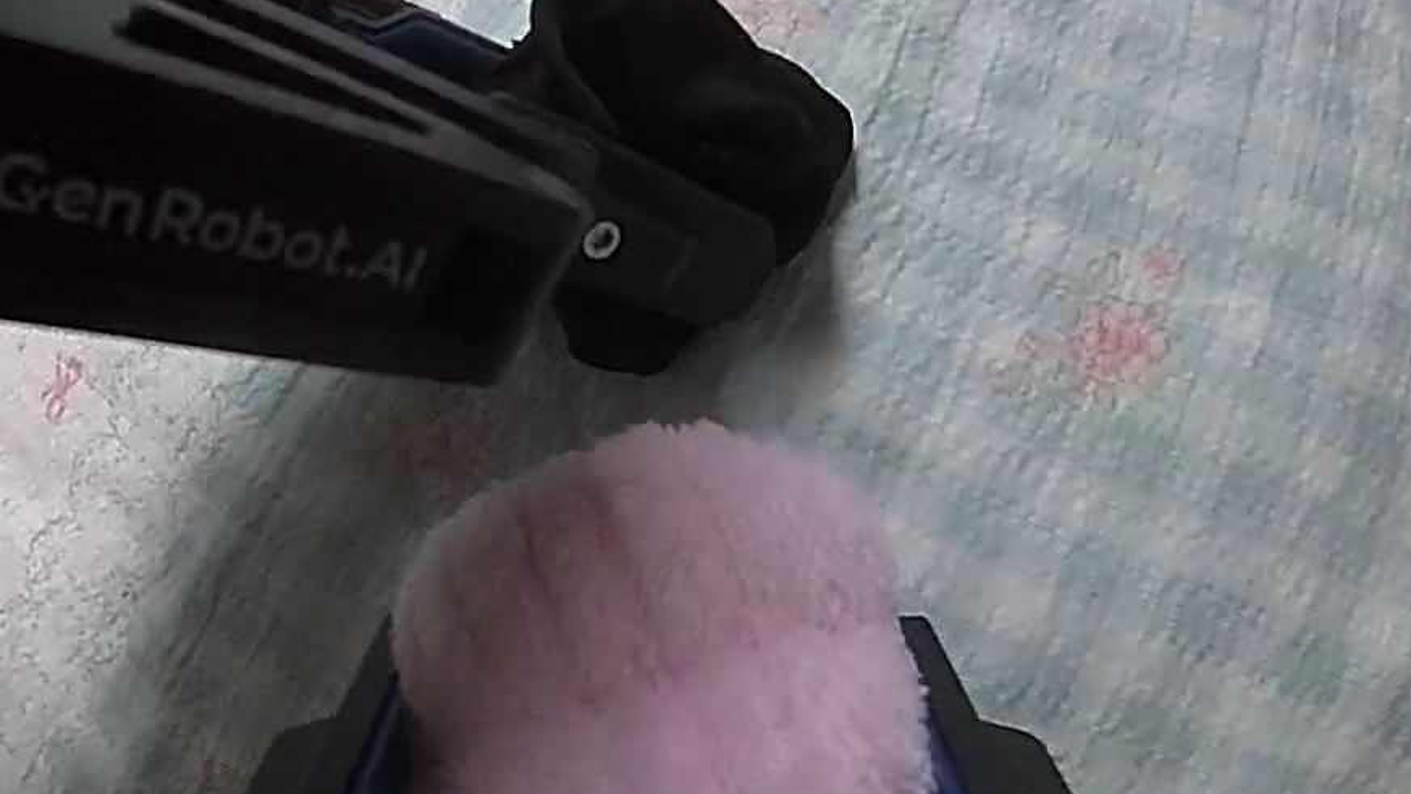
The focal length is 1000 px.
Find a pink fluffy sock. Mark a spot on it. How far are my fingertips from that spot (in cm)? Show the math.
Where the fingertips would meet: pixel (656, 668), depth ≈ 12.9 cm
Pink fluffy sock: pixel (650, 654), depth ≈ 10.0 cm
Forward = object depth - fingertip depth = 10.0 - 12.9 = -2.9 cm
Right of the fingertips ≈ -0.1 cm
Down from the fingertips ≈ -1.0 cm
Total distance = sqrt(forward^2 + right^2 + down^2) = sqrt((-2.9)^2 + (-0.1)^2 + (-1.0)^2) = 3.1 cm
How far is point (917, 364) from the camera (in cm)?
14.3
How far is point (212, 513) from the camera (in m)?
0.173
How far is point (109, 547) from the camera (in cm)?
18.0
